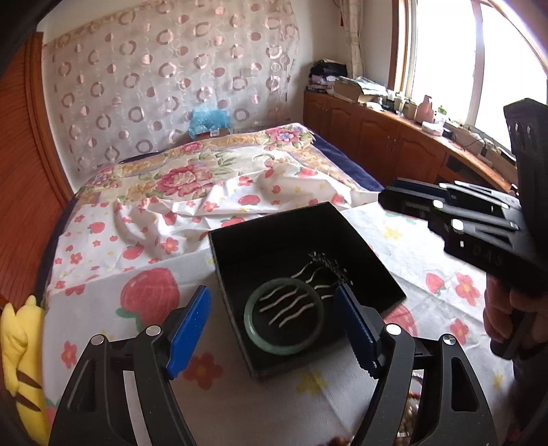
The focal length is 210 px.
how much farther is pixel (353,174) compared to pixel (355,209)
Approx. 62.4 cm.

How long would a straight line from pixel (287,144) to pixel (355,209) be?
Approx. 96.2 cm.

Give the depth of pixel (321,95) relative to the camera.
Approx. 159.7 cm.

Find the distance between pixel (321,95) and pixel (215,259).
Approx. 198.4 cm.

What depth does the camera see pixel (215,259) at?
Approx. 16.0 cm.

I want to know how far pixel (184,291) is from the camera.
Approx. 19.8 cm.

